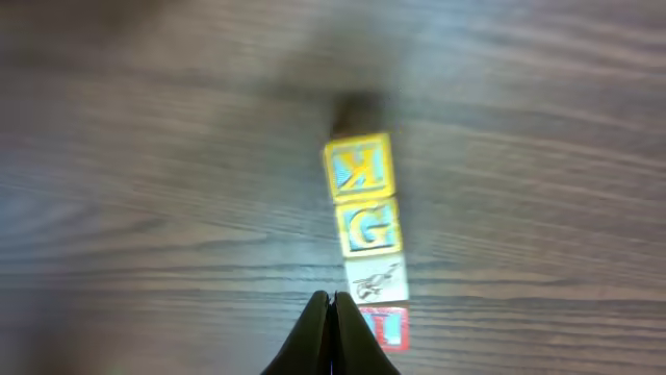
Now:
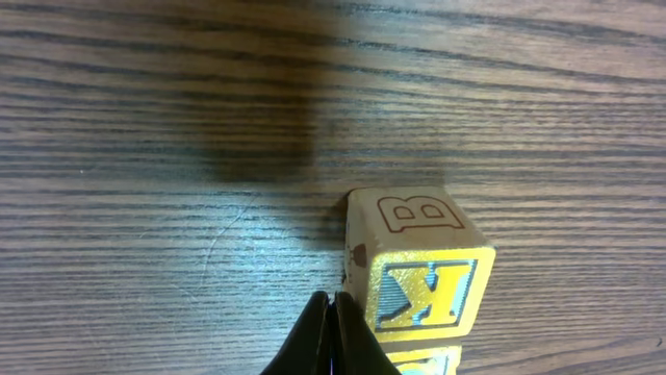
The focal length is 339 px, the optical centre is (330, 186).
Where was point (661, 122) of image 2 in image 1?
[552, 98]
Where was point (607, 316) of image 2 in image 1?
[545, 251]
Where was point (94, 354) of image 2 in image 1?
[207, 207]
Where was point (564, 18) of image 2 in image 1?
[478, 32]
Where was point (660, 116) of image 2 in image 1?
[550, 93]
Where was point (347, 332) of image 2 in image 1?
on the gripper
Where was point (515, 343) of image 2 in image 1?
[473, 261]
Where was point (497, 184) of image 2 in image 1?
[448, 127]
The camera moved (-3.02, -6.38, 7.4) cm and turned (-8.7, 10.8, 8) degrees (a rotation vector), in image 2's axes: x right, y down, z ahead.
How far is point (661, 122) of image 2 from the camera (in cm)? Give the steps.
Match in image 1: (552, 98)
Lens distortion: small
Corrected for the turn = (552, 98) rotated by (8.7, -10.8, -8) degrees = (463, 27)
Parallax in x = 463 - 661 = -198 px
Pixels from centre = 463 - 330 = 133 px
Depth = (focal length * move right - pixels from centre * move ahead) / parallax = (339 * (-3.02) - 133 * 7.4) / (-198) = (-1023.78 - 984.2) / (-198) = -2007.98 / (-198) = 10.1 cm
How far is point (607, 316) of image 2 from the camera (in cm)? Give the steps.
Match in image 1: (545, 251)
Lens distortion: small
Corrected for the turn = (545, 251) rotated by (8.7, -10.8, -8) degrees = (465, 172)
Parallax in y = 172 - 316 = -144 px
Pixels from centre = 172 - 186 = -14 px
Depth = (focal length * move down - pixels from centre * move ahead) / parallax = (339 * (-6.38) - (-14) * 7.4) / (-144) = (-2162.82 - (-103.6)) / (-144) = -2059.22 / (-144) = 14.3 cm
